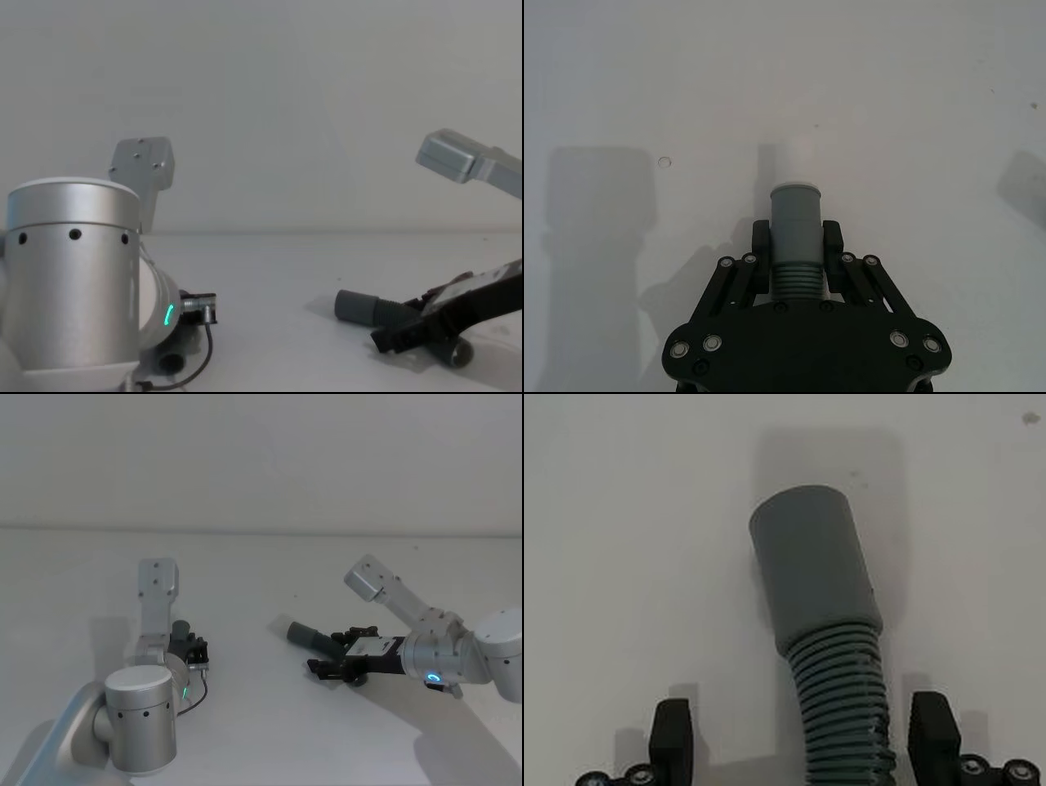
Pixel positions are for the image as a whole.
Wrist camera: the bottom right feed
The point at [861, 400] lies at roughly 20.9 centimetres from the camera.
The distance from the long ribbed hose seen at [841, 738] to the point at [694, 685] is 4.5 centimetres.
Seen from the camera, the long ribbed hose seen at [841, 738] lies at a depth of 15.9 centimetres.
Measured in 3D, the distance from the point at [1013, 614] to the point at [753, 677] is 7.3 centimetres.
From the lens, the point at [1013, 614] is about 18.0 centimetres away.
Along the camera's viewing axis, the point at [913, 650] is 17.8 centimetres out.
